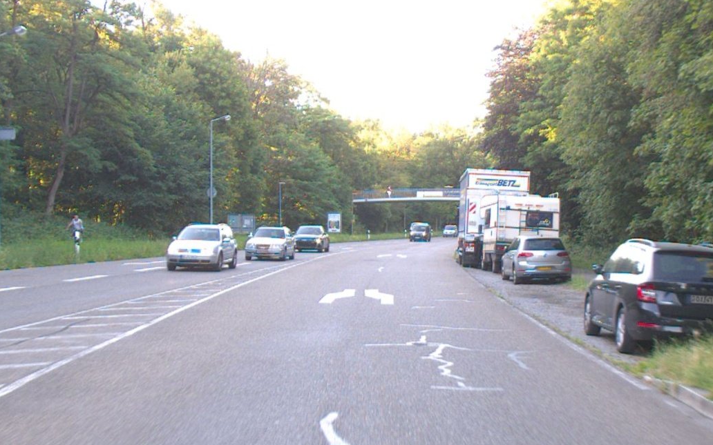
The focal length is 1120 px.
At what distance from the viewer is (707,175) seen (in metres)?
30.7

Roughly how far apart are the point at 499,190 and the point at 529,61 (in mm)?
17360

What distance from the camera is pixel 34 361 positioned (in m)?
12.5

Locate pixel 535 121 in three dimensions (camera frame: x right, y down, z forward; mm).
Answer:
(9009, -4857, 55889)

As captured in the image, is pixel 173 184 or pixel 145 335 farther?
pixel 173 184

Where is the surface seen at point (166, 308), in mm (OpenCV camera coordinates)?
(-3439, 1490, 20337)

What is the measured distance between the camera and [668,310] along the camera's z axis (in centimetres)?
1385

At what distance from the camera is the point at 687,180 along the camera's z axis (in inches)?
1274

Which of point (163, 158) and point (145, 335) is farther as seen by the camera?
point (163, 158)

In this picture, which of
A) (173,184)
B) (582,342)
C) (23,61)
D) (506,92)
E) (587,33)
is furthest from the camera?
(173,184)

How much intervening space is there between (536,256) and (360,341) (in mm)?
19271

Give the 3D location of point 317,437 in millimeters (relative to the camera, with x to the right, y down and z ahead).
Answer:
(-284, 1496, 8148)

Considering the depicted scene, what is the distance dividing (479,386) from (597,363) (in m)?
2.56

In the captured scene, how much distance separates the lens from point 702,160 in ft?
102

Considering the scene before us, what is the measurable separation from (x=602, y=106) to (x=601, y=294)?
2430 centimetres

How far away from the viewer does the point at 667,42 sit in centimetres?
2731

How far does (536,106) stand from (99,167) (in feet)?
79.7

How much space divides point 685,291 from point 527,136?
4869 centimetres

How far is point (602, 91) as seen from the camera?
40.5 m

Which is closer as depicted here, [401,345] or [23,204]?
[401,345]

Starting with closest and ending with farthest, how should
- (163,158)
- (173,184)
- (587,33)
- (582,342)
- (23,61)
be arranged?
(582,342), (587,33), (23,61), (173,184), (163,158)

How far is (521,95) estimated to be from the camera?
5889 centimetres

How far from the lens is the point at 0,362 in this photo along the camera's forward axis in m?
12.4
